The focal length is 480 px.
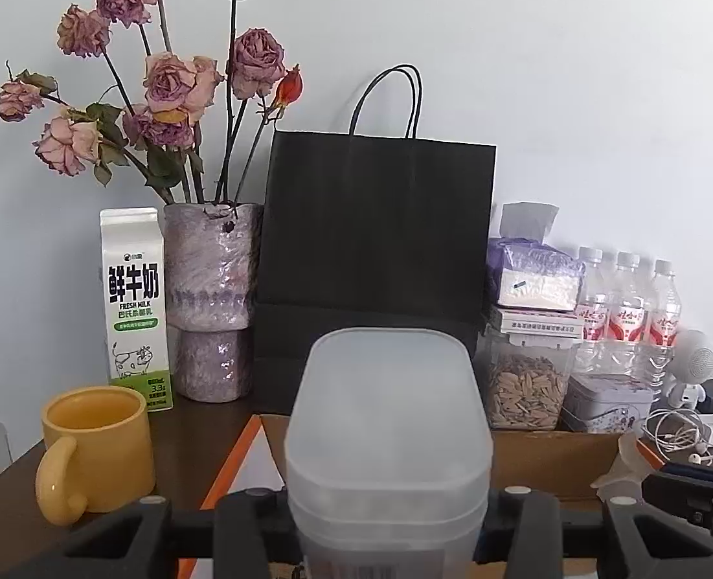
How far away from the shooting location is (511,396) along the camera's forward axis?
532mm

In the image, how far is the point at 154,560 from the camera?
71 millimetres

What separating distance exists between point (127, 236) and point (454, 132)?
1.380ft

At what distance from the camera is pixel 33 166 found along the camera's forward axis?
2.115 feet

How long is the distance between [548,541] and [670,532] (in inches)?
1.07

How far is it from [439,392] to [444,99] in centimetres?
57.7

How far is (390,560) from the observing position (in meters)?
0.09

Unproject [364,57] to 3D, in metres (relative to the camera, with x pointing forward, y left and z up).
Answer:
(0.599, -0.007, 0.314)

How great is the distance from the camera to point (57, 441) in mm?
295

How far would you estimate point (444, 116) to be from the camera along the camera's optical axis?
60.5 centimetres

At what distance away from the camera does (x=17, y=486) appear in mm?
331

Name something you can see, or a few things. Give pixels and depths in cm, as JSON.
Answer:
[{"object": "open cardboard box", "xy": [548, 469], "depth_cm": 37.4}, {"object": "milk carton", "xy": [133, 306], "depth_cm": 49.5}, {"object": "black paper bag", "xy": [376, 256], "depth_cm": 53.2}, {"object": "yellow mug", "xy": [94, 449], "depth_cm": 31.1}]

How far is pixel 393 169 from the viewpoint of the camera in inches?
20.68

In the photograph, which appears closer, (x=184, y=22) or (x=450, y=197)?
(x=450, y=197)

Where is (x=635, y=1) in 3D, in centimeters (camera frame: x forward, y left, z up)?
(55.6, -41.1, 46.3)

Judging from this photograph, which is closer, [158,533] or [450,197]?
[158,533]

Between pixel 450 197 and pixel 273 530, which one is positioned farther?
pixel 450 197

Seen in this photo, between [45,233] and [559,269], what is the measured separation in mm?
742
